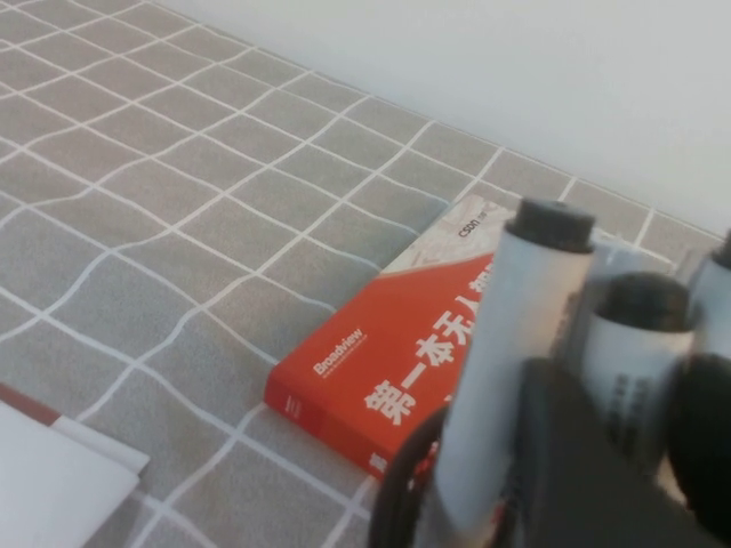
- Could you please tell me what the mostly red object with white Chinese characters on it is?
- It is a book.
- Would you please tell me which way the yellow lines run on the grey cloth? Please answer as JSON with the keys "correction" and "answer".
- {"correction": "The lines on the grey cloth are white, not yellow.", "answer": "They run in two directions and cross to form a grid."}
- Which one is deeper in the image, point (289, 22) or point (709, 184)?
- Point (289, 22).
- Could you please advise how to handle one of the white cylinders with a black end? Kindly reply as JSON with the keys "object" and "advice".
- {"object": "white cylinder with a black end", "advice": "Grip it gently around its white body, keep it steady, and avoid knocking the similar cylinders beside it."}
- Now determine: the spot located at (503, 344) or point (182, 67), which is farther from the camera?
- Point (182, 67), it's more distant.
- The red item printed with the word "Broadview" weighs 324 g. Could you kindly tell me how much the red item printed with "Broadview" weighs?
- It weighs 324 g.
